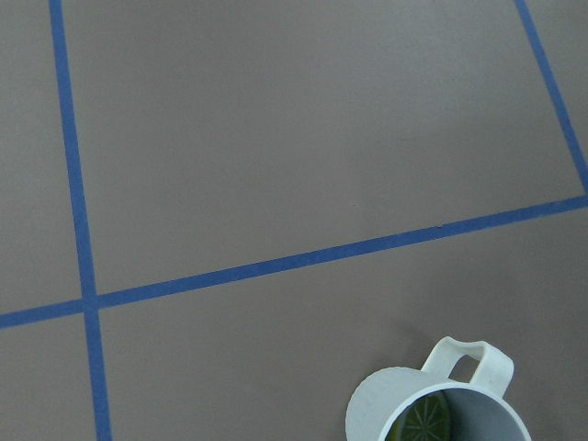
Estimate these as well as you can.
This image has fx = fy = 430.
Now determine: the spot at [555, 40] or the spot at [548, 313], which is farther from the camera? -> Probably the spot at [555, 40].
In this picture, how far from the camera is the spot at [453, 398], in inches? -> Maybe 11.0 inches.
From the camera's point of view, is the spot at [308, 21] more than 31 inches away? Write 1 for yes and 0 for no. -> 0
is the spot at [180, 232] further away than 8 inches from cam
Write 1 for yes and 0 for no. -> 1
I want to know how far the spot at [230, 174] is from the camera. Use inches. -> 13.1 inches from the camera.
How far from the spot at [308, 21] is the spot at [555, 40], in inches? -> I get 8.7 inches.
